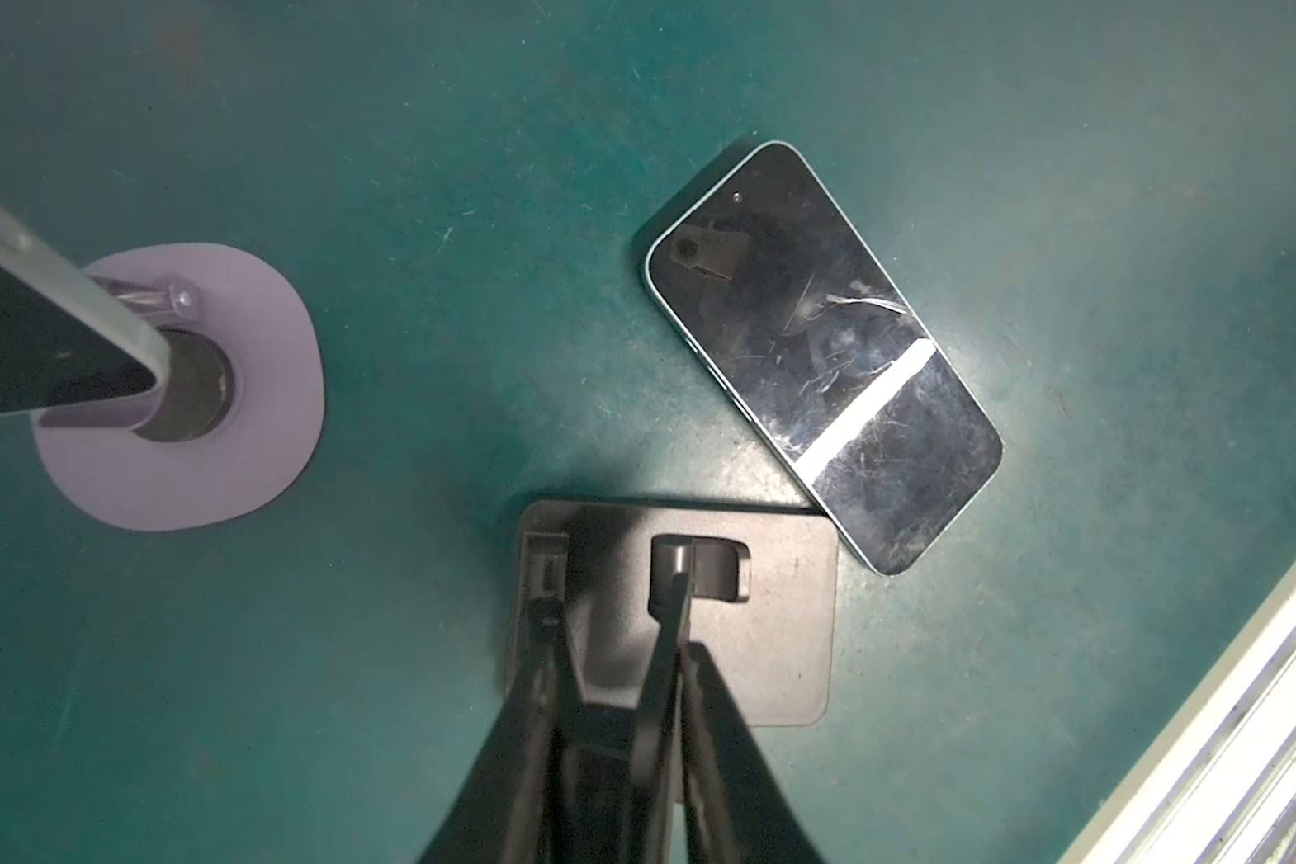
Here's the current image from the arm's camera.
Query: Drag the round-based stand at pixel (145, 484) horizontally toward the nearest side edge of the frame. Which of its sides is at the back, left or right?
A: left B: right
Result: B
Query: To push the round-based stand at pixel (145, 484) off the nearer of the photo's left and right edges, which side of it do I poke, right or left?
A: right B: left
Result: A
